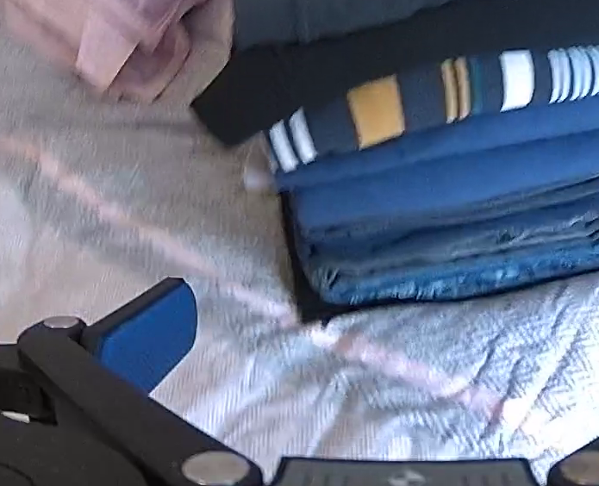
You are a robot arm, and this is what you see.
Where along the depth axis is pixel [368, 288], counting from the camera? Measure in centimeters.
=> 56.3 cm.
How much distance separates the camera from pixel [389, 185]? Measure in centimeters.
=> 46.1 cm.
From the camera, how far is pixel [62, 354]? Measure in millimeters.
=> 93 mm.
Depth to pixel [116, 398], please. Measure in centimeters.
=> 8.2 cm.
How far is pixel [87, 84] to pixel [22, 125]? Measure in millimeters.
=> 113 mm.
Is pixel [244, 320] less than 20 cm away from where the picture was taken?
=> Nope.
